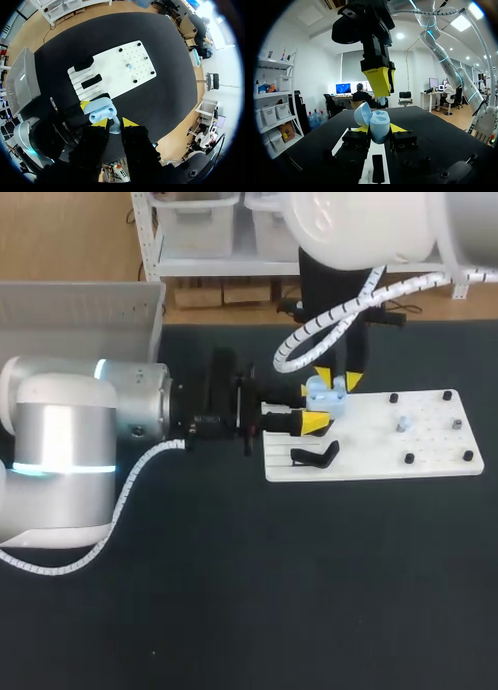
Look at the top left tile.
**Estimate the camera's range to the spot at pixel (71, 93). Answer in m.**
0.253 metres

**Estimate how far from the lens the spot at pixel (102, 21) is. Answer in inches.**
9.8 inches

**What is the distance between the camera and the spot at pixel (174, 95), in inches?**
12.9 inches

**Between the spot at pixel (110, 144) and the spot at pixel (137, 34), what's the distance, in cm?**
48.2 centimetres

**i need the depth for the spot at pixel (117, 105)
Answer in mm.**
283 millimetres

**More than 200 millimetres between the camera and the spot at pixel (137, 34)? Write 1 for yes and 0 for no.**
1

